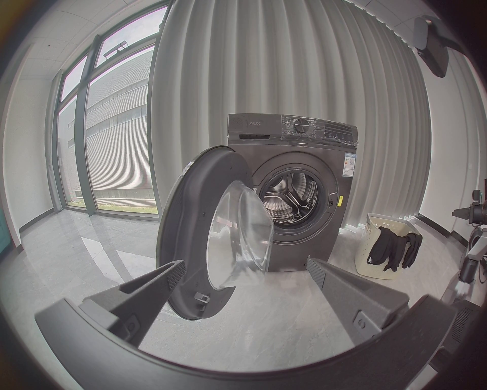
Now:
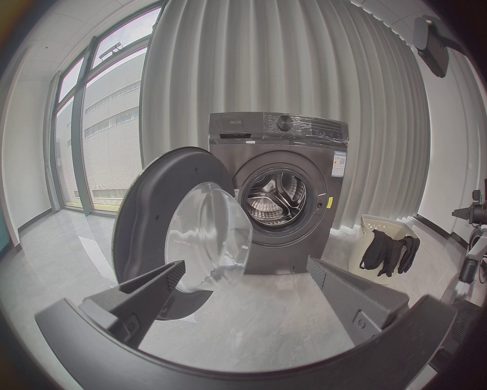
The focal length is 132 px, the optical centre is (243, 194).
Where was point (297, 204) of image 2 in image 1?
[306, 203]
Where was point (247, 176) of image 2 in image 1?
[264, 175]
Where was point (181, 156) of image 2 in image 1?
[220, 154]
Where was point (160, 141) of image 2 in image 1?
[170, 141]
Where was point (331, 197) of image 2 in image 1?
[341, 196]
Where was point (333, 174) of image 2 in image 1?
[344, 174]
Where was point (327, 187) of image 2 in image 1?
[338, 187]
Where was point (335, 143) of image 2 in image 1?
[346, 145]
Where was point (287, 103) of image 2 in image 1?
[296, 105]
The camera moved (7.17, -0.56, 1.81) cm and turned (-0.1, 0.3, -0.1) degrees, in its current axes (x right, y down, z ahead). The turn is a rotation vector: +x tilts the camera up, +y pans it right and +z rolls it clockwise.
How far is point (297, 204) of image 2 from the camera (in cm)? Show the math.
In image 1: (306, 203)
Lens distortion: small
Without the rotation = (306, 203) rotated by (0.1, -0.3, 0.1) degrees = (305, 203)
Shift in x = 305 − 297 = 8 px, too small to triangulate
Depth by eye ≈ 84.2 cm
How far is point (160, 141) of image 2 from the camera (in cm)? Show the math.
In image 1: (170, 141)
Lens distortion: too large to triangulate
Depth by eye ≈ 86.5 cm
